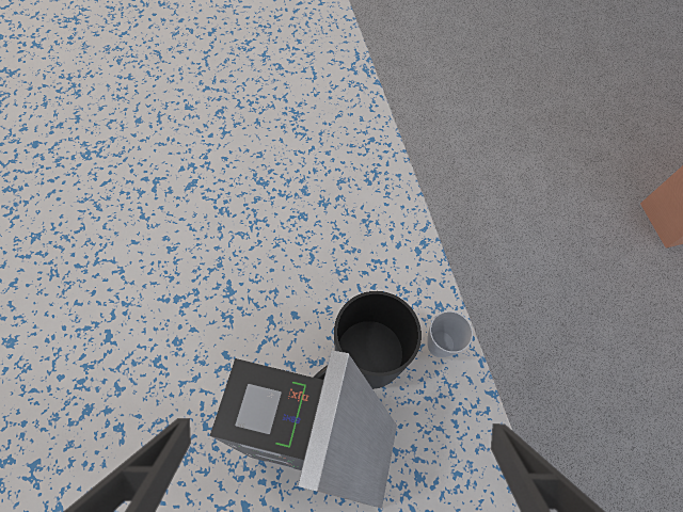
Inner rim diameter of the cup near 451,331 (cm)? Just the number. 4.3
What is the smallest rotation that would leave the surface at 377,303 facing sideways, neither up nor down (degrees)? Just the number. 2
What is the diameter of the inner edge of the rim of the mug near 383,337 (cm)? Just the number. 8.0
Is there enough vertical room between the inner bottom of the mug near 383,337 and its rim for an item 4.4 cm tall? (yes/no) Yes.
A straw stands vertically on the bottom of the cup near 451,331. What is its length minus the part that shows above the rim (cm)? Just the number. 5.0
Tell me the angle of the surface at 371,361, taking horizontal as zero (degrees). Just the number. 0
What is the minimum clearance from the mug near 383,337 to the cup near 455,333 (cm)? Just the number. 1.7
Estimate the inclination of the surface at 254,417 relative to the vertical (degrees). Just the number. 90
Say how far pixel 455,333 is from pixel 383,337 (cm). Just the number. 8.1
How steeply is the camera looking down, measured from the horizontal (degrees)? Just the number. 65
